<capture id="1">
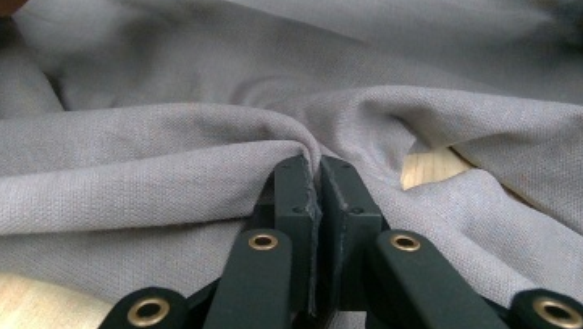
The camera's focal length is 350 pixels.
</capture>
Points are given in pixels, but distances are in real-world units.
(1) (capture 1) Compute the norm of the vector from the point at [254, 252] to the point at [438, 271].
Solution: 3.3cm
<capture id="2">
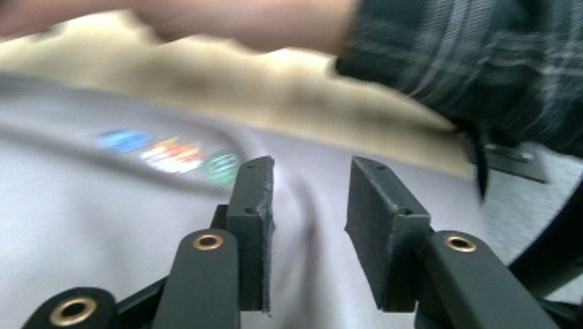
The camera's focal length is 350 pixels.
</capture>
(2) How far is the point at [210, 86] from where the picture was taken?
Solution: 25.2cm
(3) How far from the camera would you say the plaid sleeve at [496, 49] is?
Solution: 20.4cm
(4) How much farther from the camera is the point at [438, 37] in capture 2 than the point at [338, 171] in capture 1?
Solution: 10.1cm
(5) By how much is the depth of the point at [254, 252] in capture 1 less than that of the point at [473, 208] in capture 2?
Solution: 16.4cm
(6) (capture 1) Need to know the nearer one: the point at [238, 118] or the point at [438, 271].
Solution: the point at [438, 271]
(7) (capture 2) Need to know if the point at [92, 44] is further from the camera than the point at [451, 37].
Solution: yep
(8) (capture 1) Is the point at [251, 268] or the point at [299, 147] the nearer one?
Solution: the point at [251, 268]
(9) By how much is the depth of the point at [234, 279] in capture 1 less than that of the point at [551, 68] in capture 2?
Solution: 14.4cm
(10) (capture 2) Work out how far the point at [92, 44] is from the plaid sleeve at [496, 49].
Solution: 27.2cm
